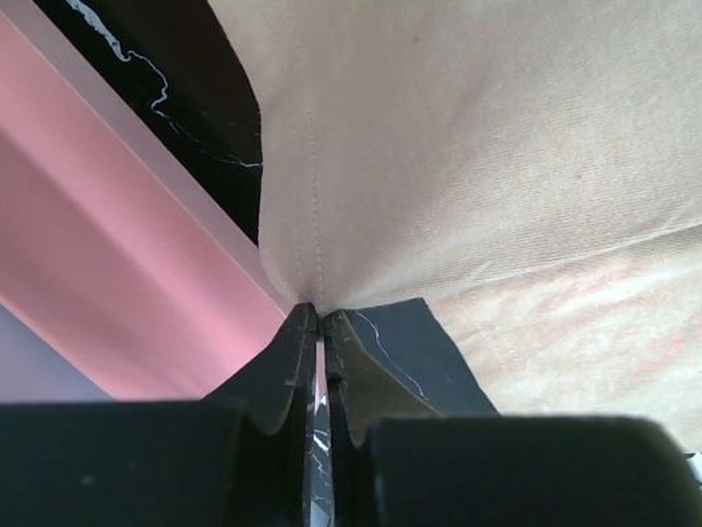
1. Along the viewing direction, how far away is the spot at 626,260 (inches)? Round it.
7
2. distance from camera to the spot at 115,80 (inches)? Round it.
8
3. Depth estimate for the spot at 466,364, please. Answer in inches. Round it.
10
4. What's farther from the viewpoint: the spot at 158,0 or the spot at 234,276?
spot at 234,276
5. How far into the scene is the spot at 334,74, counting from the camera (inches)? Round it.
7
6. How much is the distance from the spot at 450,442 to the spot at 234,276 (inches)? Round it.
8
